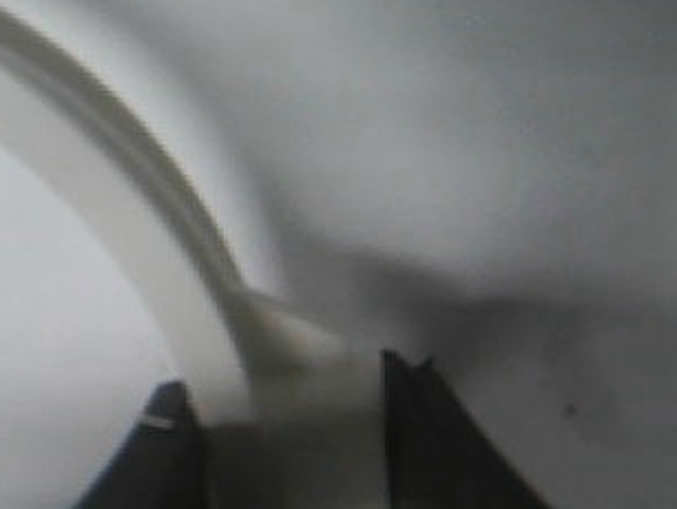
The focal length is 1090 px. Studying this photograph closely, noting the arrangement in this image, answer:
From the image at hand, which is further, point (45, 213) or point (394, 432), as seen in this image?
point (45, 213)

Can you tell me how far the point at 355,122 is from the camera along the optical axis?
0.134m

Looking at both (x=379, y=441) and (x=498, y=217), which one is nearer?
(x=379, y=441)

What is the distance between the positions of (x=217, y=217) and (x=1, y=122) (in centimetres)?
4.4

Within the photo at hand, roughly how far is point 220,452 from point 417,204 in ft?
0.164

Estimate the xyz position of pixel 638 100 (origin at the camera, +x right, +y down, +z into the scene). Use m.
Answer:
(0.035, -0.018, 0.130)

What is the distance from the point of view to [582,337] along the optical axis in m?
0.137

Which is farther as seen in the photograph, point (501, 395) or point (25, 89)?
point (501, 395)

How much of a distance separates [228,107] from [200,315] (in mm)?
40

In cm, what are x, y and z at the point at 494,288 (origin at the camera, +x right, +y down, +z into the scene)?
(1.9, 0.4, 13.7)

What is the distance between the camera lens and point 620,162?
132mm

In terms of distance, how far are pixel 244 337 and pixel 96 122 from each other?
0.026m

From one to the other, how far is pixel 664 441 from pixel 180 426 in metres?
0.066

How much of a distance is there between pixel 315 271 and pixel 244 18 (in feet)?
0.109

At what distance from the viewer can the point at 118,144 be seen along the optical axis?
103 millimetres

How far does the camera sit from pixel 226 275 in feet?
0.361

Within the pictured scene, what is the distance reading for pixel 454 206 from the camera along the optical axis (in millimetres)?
135

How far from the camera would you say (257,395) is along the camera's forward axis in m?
0.107

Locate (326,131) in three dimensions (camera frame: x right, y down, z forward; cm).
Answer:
(-0.1, -1.5, 13.5)

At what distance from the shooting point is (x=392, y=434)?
10.0 centimetres

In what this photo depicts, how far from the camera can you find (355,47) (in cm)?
13.2
